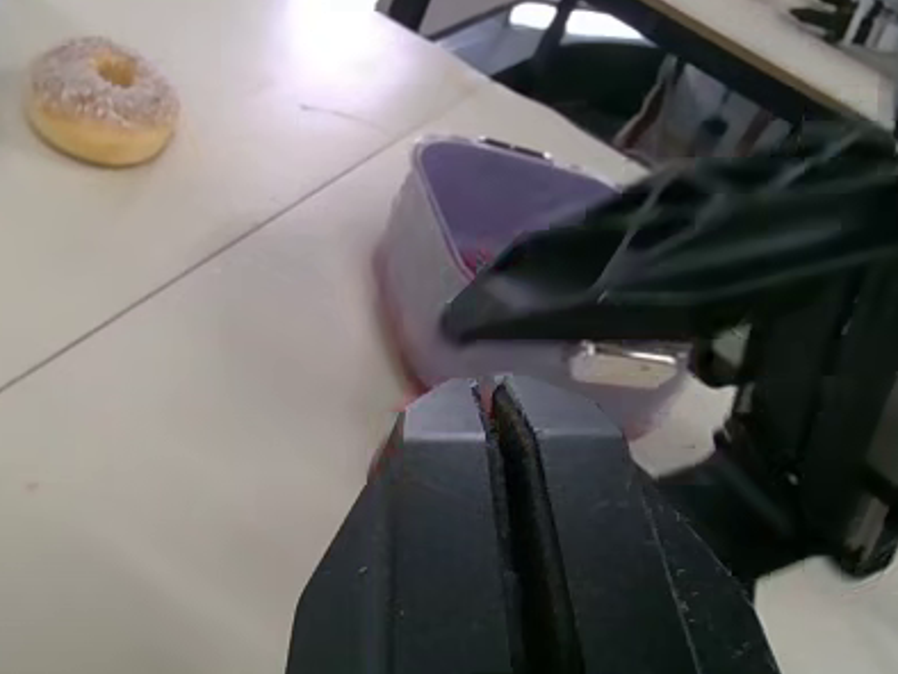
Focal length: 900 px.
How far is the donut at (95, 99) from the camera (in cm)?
42.4
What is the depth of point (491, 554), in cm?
6.5
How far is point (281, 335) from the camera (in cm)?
41.1
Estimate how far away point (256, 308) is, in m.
0.419
